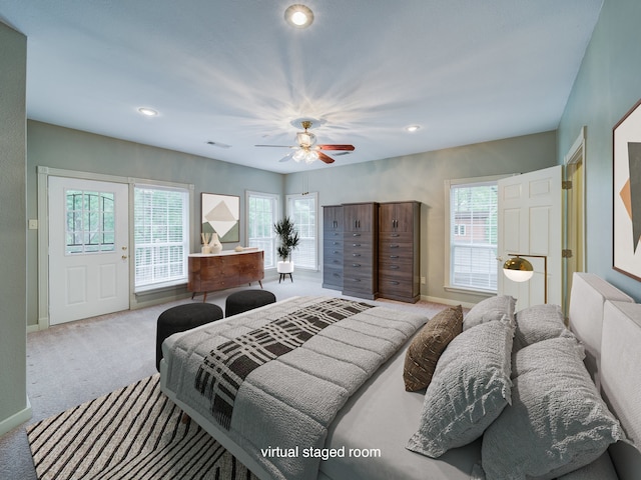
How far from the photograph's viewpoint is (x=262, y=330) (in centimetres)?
200

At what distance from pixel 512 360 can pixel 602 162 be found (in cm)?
148

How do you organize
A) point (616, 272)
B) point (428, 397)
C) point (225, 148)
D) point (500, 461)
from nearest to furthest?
point (500, 461) → point (428, 397) → point (616, 272) → point (225, 148)

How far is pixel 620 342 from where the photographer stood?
916mm

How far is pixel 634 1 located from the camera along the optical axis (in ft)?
4.15

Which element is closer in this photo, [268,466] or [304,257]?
[268,466]

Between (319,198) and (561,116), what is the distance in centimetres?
424

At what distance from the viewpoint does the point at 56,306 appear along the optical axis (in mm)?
3754

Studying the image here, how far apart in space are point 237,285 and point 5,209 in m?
3.70

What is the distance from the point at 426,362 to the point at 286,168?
5.63 m

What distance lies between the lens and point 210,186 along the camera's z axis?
548 cm

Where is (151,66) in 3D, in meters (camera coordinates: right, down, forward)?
(-1.42, -1.47, 2.38)

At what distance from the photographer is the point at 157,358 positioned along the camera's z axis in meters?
2.49

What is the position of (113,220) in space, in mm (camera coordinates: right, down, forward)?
(-3122, -295, 4254)

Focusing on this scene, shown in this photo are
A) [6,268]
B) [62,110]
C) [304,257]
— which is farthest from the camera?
[304,257]

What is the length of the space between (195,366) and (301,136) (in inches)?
107

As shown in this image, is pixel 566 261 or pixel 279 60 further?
pixel 566 261

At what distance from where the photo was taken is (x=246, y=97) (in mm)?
2900

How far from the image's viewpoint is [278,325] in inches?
82.8

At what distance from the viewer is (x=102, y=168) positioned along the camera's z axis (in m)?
4.12

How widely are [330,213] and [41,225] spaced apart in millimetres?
4346

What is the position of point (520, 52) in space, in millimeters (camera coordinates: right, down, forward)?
(1562, -1468, 2203)

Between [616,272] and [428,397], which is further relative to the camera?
[616,272]
